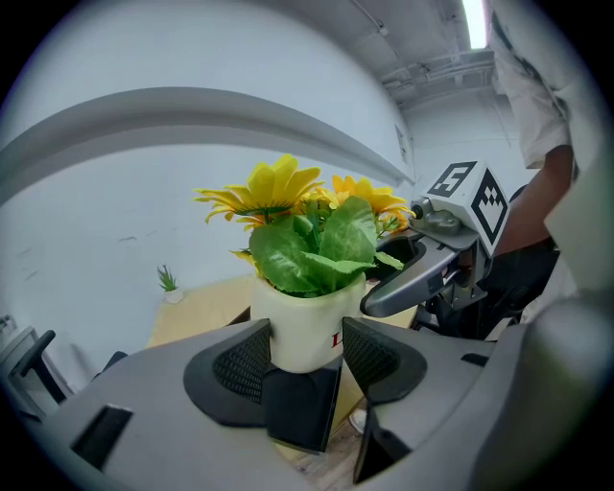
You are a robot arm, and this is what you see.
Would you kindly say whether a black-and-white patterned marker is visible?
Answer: Yes, it is.
Who's farther from the camera here, point 386,168 or point 328,156?
Answer: Point 386,168.
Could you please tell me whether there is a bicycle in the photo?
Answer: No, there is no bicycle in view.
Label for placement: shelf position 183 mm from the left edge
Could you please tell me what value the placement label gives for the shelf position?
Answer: 183 mm
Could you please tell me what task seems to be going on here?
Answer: A gripper is holding a pot of yellow artificial-looking flowers, seemingly to move it.
What depth does the camera see the cream pot located at 305,327 at? In cm, please.
Answer: 8.8cm.
Point 412,166 is how far from the camera? In cm, please.
Answer: 200.2cm.
How far back from the lens is point 248,346? In cm, please.
Answer: 6.8cm.
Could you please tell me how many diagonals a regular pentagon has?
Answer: A regular pentagon has five diagonals.
